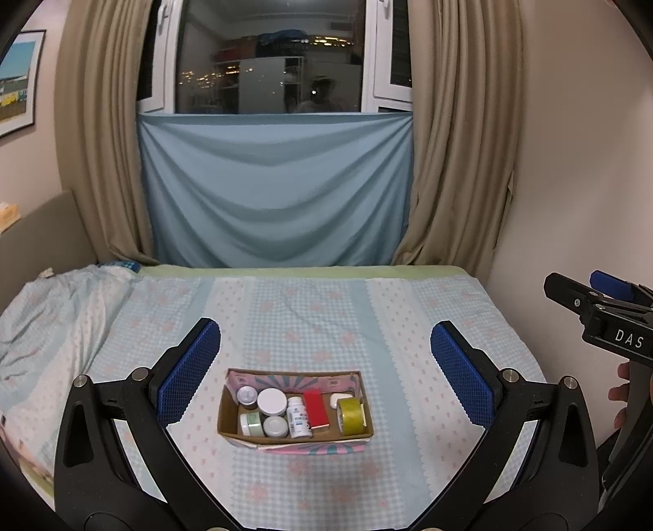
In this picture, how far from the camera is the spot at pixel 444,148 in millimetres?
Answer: 844 millimetres
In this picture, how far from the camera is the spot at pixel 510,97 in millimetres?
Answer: 752 millimetres
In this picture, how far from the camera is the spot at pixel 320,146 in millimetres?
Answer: 989 millimetres
